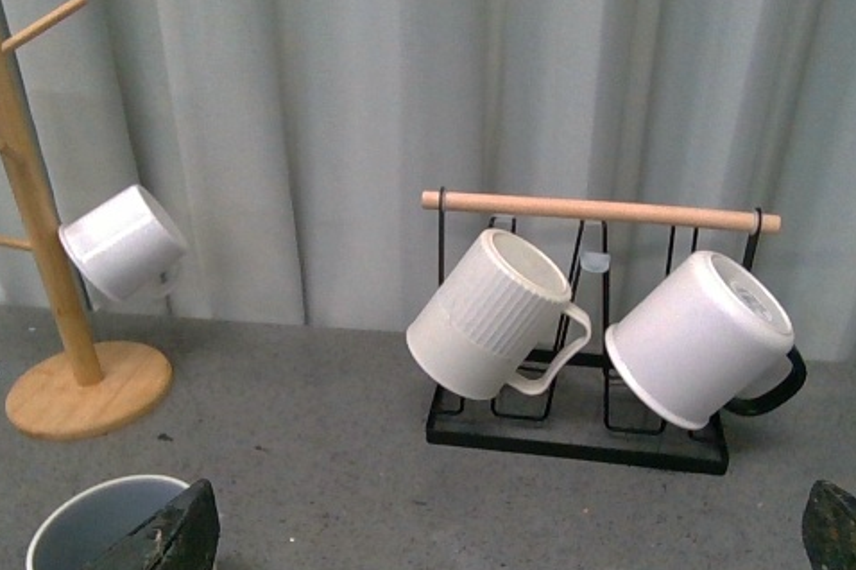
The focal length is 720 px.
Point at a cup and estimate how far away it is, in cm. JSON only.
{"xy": [502, 302], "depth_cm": 46.5}
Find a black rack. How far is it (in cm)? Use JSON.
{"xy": [590, 418], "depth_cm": 57.3}
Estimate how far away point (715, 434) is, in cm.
54.6
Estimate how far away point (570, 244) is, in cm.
55.4
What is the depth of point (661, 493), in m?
0.50
